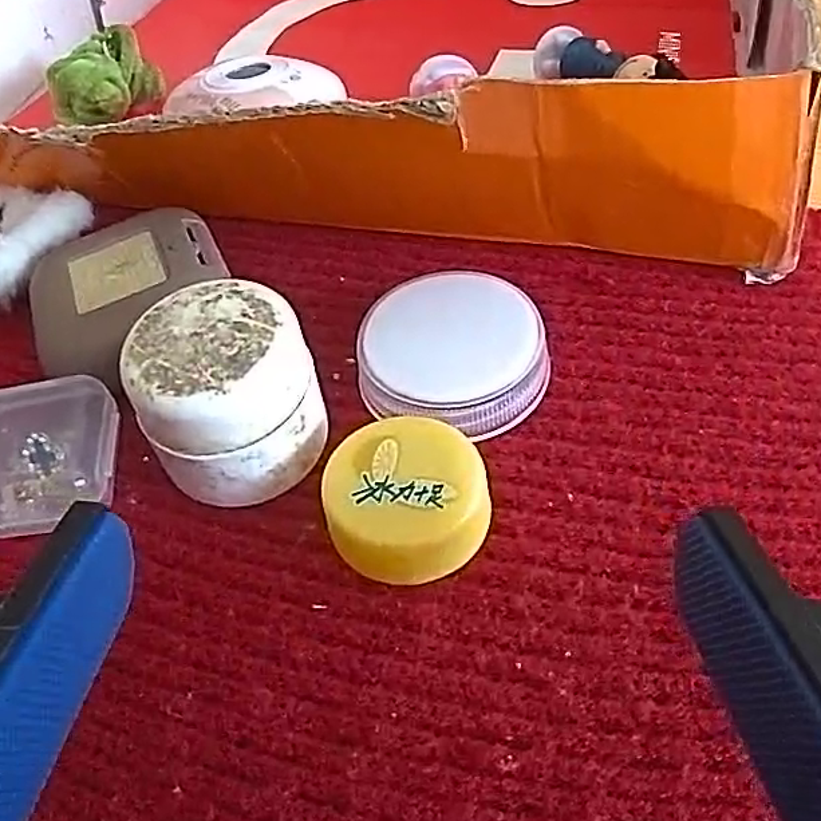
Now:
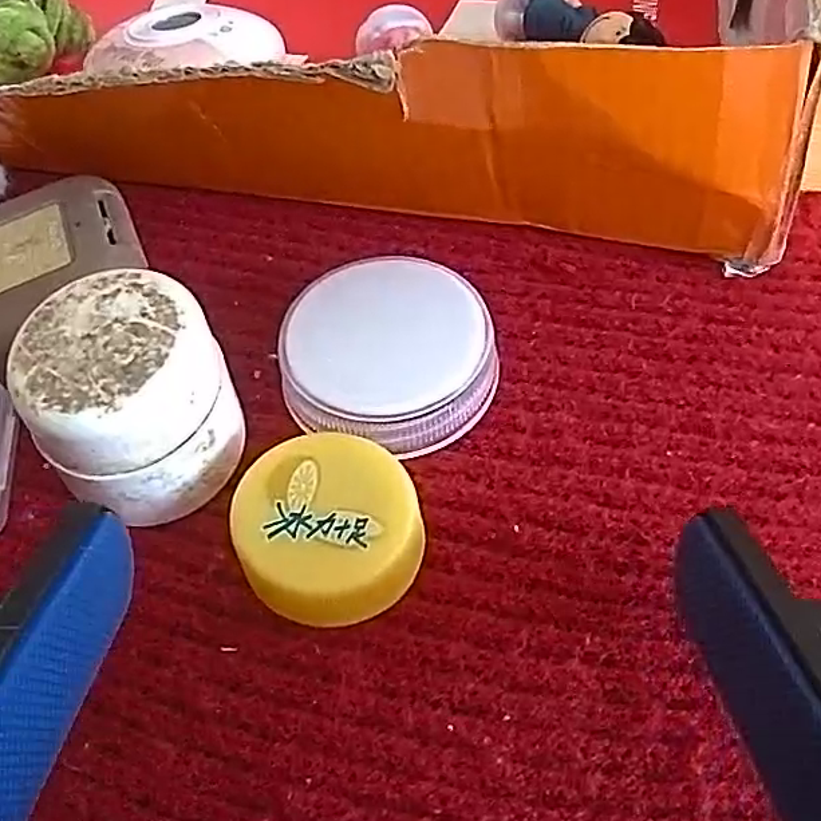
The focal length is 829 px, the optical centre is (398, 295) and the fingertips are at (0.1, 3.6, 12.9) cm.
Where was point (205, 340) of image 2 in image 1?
[298, 339]
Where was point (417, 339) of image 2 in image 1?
[479, 338]
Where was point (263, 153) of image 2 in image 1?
[335, 184]
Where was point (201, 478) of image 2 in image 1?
[292, 460]
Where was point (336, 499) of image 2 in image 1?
[415, 469]
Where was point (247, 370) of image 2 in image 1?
[326, 373]
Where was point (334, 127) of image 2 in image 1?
[400, 159]
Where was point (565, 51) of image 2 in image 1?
[601, 86]
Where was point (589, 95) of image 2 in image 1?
[622, 125]
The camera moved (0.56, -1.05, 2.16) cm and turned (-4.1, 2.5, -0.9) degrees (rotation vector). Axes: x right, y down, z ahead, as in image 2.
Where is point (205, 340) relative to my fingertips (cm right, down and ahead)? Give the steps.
In image 1: (298, 339)
Lens distortion: small
Without the rotation = (298, 339) rotated by (4.1, -2.5, 0.9) degrees = (261, 278)
Disparity in y = 278 − 340 = -62 px
Pixels from centre = 278 − 295 = -17 px
Depth = (focal length × move down − pixels from centre × move ahead) / disparity = (829 × (-1.05) − (-17) × 2.16) / (-62) = (-870.45 − (-36.72)) / (-62) = -833.73 / (-62) = 13.4 cm
Right of the camera = (x − centre x) × depth / focal length = (205 − 398) × 13.4 / 829 = -3.1 cm
Down from the camera = (y − centre y) × depth / focal length = (340 − 295) × 13.4 / 829 = 0.7 cm
From the fingertips = (right, down, depth) − fingertips = (-3.1, 0.7, 13.4) − (0.1, 3.6, 12.9) = (-3.2, -2.9, 0.5) cm
Between the fingers? no
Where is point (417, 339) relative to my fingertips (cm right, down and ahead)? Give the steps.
In image 1: (479, 338)
Lens distortion: small
Without the rotation = (479, 338) rotated by (4.1, -2.5, 0.9) degrees = (442, 280)
Disparity in y = 280 − 339 = -59 px
Pixels from centre = 280 − 295 = -15 px
Depth = (focal length × move down − pixels from centre × move ahead) / disparity = (829 × (-1.05) − (-15) × 2.16) / (-59) = (-870.45 − (-32.4)) / (-59) = -838.05 / (-59) = 14.2 cm
Right of the camera = (x − centre x) × depth / focal length = (417 − 398) × 14.2 / 829 = 0.3 cm
Down from the camera = (y − centre y) × depth / focal length = (339 − 295) × 14.2 / 829 = 0.8 cm
From the fingertips = (right, down, depth) − fingertips = (0.3, 0.8, 14.2) − (0.1, 3.6, 12.9) = (0.2, -2.8, 1.3) cm
Between the fingers? no
